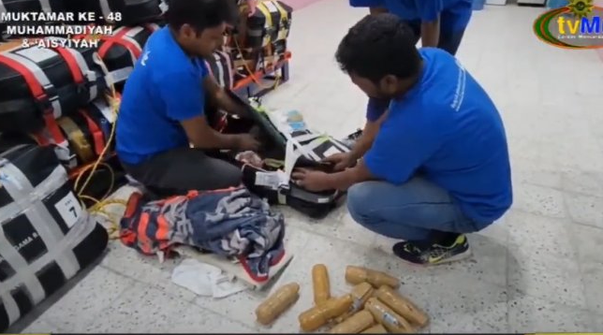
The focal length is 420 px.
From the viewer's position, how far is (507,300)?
1355mm

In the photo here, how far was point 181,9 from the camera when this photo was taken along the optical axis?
53.3 inches

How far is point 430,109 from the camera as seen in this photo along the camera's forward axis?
1.10 meters

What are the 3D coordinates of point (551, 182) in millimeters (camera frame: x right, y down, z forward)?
(1151, 71, 1902)

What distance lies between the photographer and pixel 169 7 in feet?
4.60

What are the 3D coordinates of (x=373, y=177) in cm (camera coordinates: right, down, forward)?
(23, 3, 134)

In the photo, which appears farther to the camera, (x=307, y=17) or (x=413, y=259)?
(x=307, y=17)

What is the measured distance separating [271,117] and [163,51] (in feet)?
1.96

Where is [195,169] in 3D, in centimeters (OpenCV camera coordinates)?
(-41, 1, 162)

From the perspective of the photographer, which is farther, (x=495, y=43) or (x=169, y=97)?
(x=495, y=43)

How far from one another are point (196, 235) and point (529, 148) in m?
1.74

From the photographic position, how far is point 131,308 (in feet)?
4.43

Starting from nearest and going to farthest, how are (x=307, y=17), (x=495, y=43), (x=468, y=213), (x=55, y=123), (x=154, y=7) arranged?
(x=468, y=213) < (x=55, y=123) < (x=154, y=7) < (x=495, y=43) < (x=307, y=17)

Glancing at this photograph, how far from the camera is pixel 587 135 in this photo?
228 cm

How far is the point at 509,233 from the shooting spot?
1.62 metres

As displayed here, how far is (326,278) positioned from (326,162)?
51 centimetres

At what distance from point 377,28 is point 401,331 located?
2.83ft

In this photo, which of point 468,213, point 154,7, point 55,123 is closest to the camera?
point 468,213

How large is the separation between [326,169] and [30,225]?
40.4 inches

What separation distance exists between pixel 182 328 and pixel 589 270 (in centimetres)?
140

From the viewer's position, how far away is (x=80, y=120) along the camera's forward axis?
171 cm

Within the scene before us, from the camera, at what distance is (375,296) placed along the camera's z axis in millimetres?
1350

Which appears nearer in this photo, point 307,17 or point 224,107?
point 224,107
